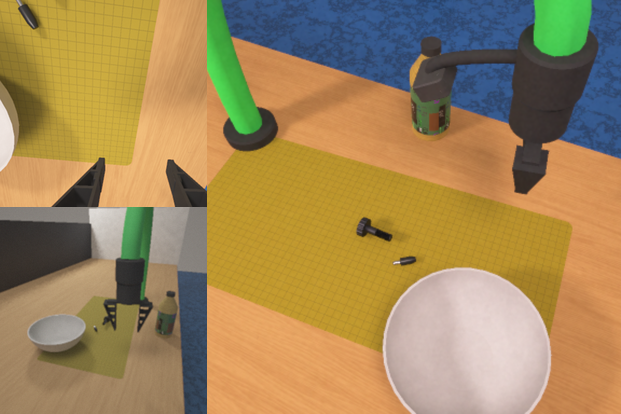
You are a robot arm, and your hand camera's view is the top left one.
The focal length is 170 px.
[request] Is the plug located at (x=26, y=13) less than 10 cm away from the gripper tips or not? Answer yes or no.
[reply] No
